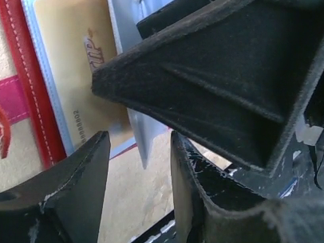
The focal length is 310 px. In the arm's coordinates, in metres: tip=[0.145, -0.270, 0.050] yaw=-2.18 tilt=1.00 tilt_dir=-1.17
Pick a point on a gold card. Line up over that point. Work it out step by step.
Gold card: pixel (77, 64)
Going straight down, the gripper lands at: (139, 137)
Error right in the image: about -0.016 m
Error up in the image: about 0.035 m
Image right, in the arm's axes = (cos(yaw), sin(yaw)) = (cos(-2.18), sin(-2.18)) = (-0.572, -0.820)
Image up, in the arm's axes = (-sin(yaw), cos(yaw)) = (0.820, -0.572)
Move = error right * image right + error up * image up = -0.016 * (-0.572, -0.820) + 0.035 * (0.820, -0.572) = (0.038, -0.007) m
Target = tip + move = (0.145, -0.270) + (0.038, -0.007) = (0.183, -0.277) m
Distance to move = sqrt(0.038^2 + (-0.007)^2) = 0.039 m
Lined up before the move (within 0.02 m)? 0.039 >= 0.02, so no
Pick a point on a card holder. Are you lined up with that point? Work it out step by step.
Card holder: pixel (18, 35)
Going straight down, the gripper lands at: (139, 137)
Error right in the image: about -0.045 m
Error up in the image: about 0.048 m
Image right, in the arm's axes = (cos(yaw), sin(yaw)) = (cos(-2.18), sin(-2.18)) = (-0.572, -0.820)
Image up, in the arm's axes = (-sin(yaw), cos(yaw)) = (0.820, -0.572)
Move = error right * image right + error up * image up = -0.045 * (-0.572, -0.820) + 0.048 * (0.820, -0.572) = (0.065, 0.009) m
Target = tip + move = (0.145, -0.270) + (0.065, 0.009) = (0.210, -0.261) m
Distance to move = sqrt(0.065^2 + 0.009^2) = 0.066 m
Lined up (within 0.02 m)? 0.066 >= 0.02, so no
